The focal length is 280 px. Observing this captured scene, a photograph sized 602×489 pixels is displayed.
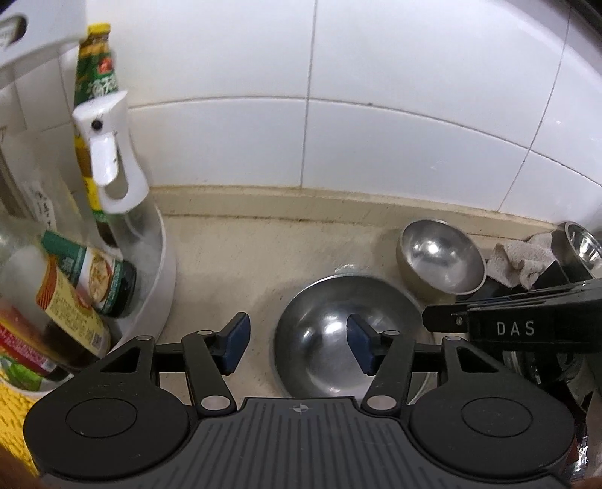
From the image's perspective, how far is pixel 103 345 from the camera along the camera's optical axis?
0.610 feet

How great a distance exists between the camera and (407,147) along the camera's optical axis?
12.53 inches

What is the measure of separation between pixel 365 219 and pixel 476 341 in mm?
291

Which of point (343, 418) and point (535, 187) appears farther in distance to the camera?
point (535, 187)

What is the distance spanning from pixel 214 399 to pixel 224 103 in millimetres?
311

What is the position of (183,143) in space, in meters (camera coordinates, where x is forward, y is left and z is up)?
(0.320, 0.147, 0.141)

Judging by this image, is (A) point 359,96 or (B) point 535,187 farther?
(B) point 535,187

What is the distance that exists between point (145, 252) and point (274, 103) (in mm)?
221

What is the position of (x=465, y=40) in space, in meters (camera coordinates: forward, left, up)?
(0.202, -0.187, 0.238)

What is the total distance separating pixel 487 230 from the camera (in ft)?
1.292

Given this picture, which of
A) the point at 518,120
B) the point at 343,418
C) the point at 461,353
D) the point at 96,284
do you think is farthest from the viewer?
the point at 518,120

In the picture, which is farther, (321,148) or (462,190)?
(462,190)

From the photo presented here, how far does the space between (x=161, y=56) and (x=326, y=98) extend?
0.196m

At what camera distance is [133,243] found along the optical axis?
27.9 cm

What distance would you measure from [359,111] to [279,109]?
9.1 centimetres

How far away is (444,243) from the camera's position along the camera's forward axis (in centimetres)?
32.7

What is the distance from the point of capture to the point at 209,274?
322 millimetres

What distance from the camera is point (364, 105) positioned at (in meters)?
0.283

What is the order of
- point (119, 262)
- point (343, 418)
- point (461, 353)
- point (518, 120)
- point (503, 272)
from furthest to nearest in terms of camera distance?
point (503, 272), point (518, 120), point (119, 262), point (461, 353), point (343, 418)

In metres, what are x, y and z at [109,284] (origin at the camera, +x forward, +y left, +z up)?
(0.215, 0.173, -0.027)

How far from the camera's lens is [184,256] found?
33.7 cm

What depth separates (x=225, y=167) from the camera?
0.349 m

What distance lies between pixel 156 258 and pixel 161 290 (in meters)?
0.045
